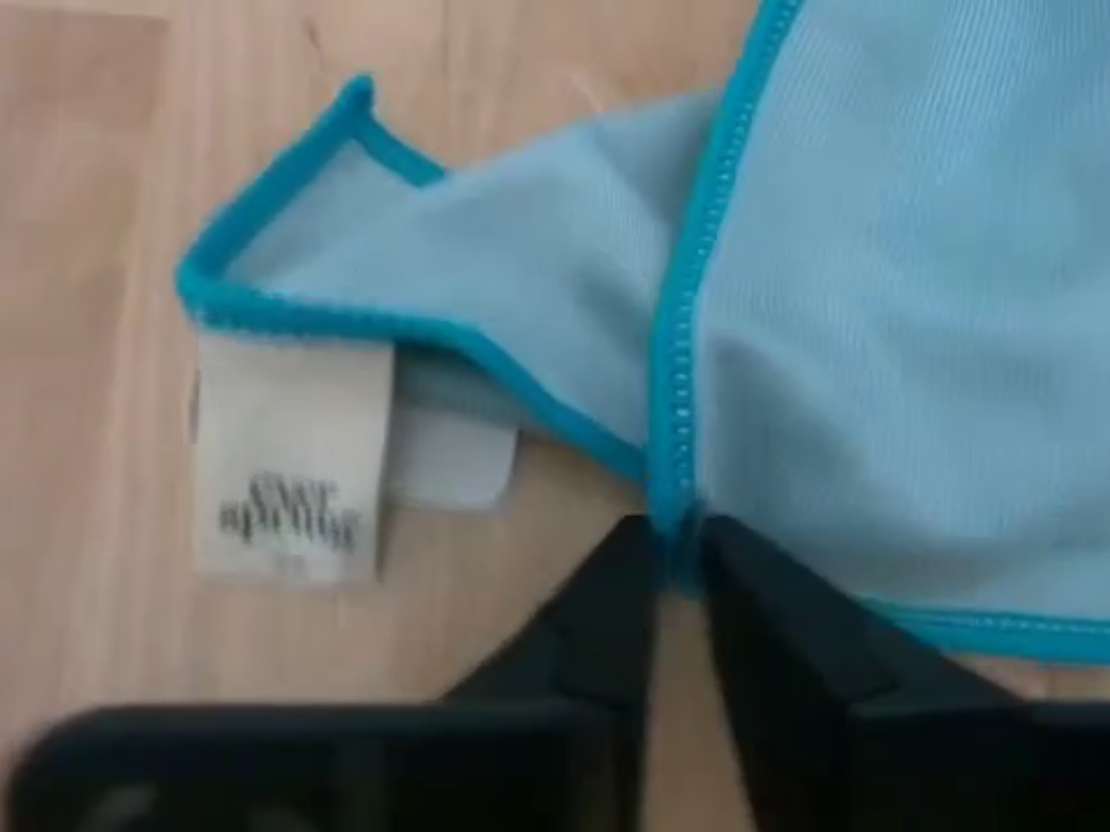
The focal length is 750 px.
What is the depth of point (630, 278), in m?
0.113
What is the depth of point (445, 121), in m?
0.130
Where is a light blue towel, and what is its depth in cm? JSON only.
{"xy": [912, 292], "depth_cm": 12.0}
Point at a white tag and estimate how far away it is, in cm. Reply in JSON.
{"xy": [294, 394], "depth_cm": 10.5}
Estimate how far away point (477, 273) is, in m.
0.113
